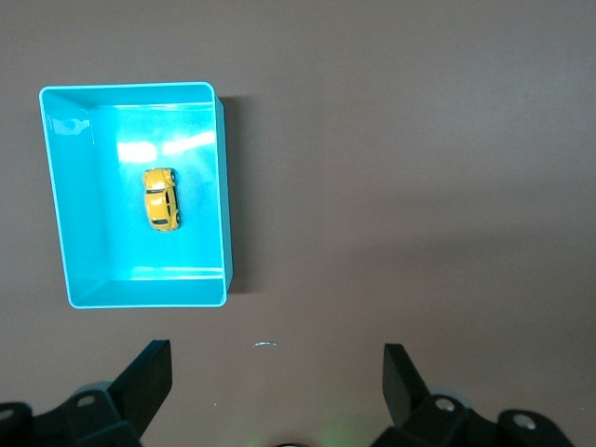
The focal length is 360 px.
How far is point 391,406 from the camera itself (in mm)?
136

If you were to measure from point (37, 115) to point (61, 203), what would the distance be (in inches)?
7.21

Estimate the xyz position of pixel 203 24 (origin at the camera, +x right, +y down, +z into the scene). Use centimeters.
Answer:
(-15.3, -31.8, 56.2)

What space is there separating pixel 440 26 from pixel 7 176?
0.75 meters

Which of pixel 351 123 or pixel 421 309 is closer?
pixel 351 123

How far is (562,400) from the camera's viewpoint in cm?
67.9

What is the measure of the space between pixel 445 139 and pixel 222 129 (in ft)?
1.19

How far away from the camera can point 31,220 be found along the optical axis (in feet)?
2.04

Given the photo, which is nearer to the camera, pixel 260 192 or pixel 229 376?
pixel 260 192

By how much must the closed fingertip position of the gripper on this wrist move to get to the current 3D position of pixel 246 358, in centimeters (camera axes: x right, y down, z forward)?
(-9.1, 18.0, 50.3)

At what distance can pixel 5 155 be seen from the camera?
0.60m

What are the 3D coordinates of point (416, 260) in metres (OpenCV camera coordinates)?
(0.202, 0.057, 0.630)

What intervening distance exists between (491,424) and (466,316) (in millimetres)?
605

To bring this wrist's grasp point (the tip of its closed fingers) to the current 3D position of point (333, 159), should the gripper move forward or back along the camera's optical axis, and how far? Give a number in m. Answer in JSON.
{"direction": "forward", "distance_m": 0.436}

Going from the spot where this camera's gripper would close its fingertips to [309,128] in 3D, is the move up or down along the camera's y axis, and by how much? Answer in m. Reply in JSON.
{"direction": "up", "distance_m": 0.224}

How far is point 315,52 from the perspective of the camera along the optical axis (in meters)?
0.57

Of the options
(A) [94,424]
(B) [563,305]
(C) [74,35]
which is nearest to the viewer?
(A) [94,424]

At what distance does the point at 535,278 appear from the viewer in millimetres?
635

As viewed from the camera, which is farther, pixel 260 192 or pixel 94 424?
pixel 260 192

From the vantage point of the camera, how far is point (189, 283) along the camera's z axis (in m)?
0.63

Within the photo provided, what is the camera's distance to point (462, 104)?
58.2cm

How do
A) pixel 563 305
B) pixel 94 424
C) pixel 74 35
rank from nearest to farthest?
pixel 94 424, pixel 74 35, pixel 563 305

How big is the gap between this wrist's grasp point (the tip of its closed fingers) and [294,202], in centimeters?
46.1

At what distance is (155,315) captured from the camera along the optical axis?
65.3cm

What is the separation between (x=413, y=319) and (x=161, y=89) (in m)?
0.56

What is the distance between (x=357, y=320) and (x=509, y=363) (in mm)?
300

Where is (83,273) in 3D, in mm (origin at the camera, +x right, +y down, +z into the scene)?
(-345, 73, 569)
